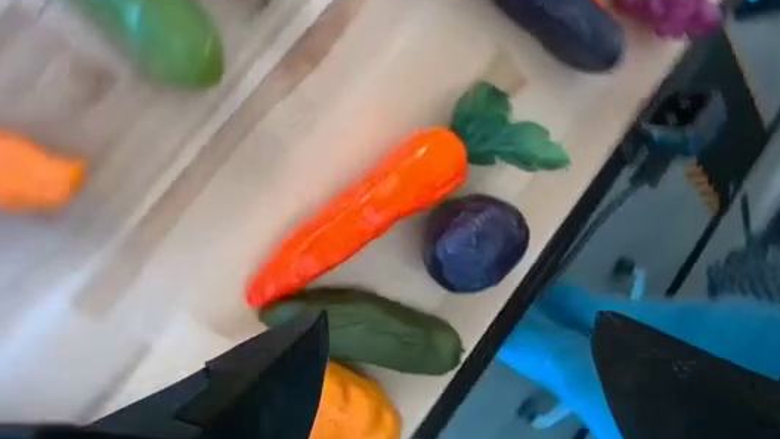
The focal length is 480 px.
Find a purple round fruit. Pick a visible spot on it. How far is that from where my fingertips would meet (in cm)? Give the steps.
Where the fingertips would meet: pixel (471, 333), depth ≈ 11.0 cm
Purple round fruit: pixel (477, 244), depth ≈ 28.0 cm
Forward = object depth − fingertip depth = 28.0 − 11.0 = 17.0 cm
Right of the fingertips ≈ 2.0 cm
Down from the fingertips ≈ -2.2 cm
Distance = √(forward² + right² + down²) = √(17.0² + 2.0² + (-2.2)²) = 17.3 cm
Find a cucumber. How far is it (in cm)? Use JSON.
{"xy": [373, 331], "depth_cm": 27.6}
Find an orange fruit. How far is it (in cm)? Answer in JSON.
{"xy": [344, 422], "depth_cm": 25.6}
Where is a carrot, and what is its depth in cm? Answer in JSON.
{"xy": [358, 215], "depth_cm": 23.4}
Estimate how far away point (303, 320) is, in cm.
9.3
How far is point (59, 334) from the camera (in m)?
0.225
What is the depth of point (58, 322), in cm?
22.3
